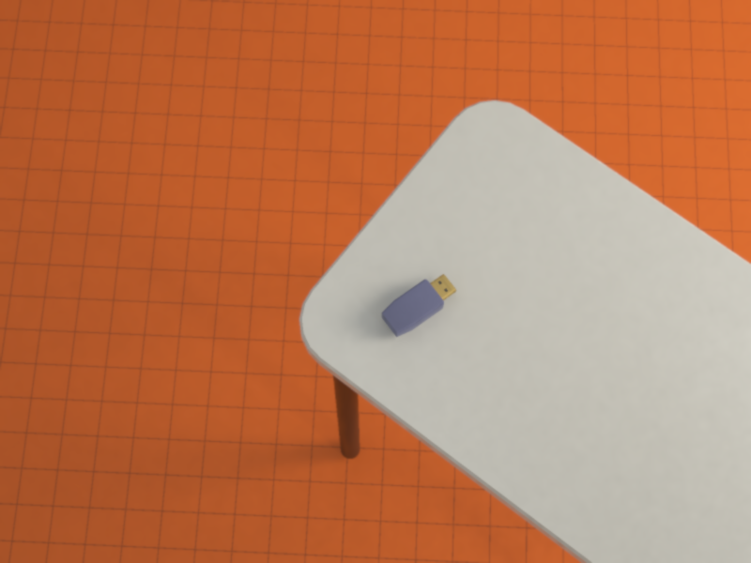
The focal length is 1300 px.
The spot at pixel (719,0) appears at a camera distance of seven hundred sixty-two millimetres.
The camera is separated from the plug seen at (417,305) by four hundred seventy-three millimetres.
The nearer to the camera, of the spot at pixel (647,354) and the spot at pixel (133,304), is the spot at pixel (647,354).
Relative to the camera, the spot at pixel (579,531) sits at a depth of four hundred fifty-four millimetres.
The camera depth at the spot at pixel (366,408) is six hundred eighty-two millimetres.
The z-distance from the camera to the spot at pixel (559,229) is four hundred ninety-one millimetres.
From the lens, the spot at pixel (283,100) is about seven hundred thirty-nine millimetres away.
